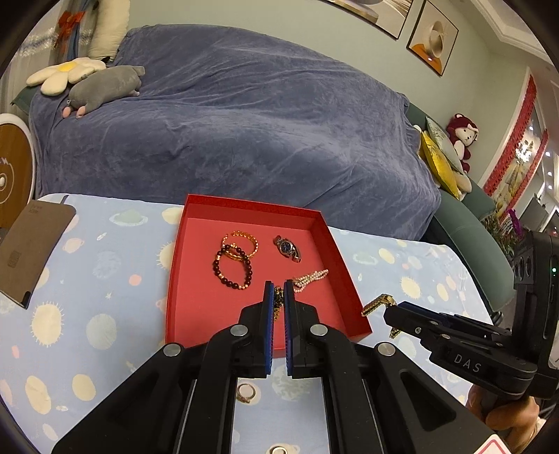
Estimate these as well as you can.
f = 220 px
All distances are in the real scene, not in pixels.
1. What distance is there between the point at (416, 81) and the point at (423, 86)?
10.7cm
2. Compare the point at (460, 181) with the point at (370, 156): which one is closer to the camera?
The point at (370, 156)
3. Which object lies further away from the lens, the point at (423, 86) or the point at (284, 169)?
The point at (423, 86)
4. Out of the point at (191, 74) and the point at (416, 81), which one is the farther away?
The point at (416, 81)
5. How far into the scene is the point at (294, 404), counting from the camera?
19.4cm
